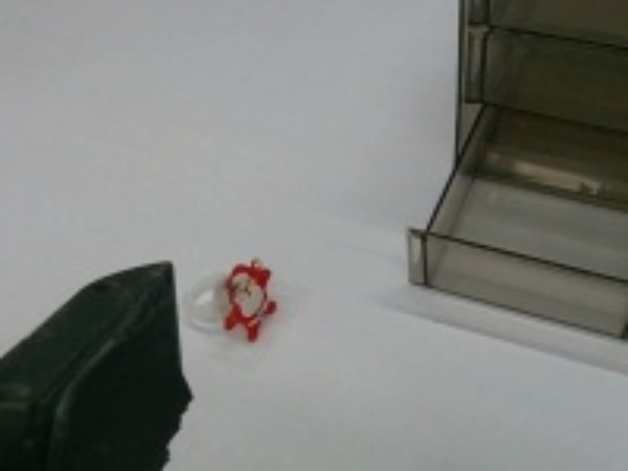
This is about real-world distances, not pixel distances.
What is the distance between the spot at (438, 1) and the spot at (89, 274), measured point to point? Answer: 25.9cm
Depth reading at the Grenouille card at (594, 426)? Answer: I'd need a view that shows the Grenouille card, and this one doesn't.
